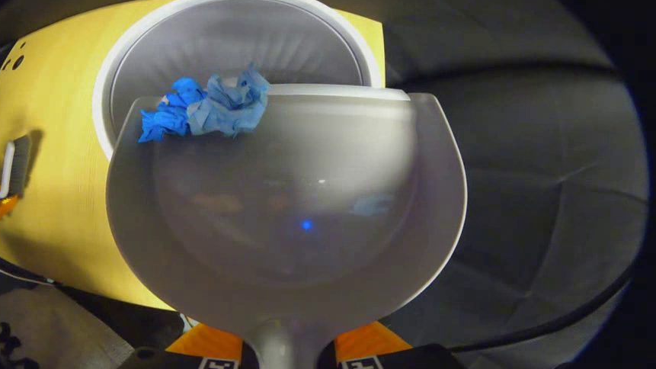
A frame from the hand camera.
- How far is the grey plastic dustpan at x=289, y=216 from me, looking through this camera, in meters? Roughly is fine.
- about 0.16 meters
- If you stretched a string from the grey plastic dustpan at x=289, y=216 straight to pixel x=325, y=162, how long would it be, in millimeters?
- about 47 millimeters
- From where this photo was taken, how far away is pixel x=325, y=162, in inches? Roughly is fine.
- about 6 inches
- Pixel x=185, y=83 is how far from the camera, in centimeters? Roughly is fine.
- about 12 centimeters
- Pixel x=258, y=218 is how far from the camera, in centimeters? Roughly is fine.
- about 15 centimeters
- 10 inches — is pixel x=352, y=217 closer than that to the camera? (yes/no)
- yes
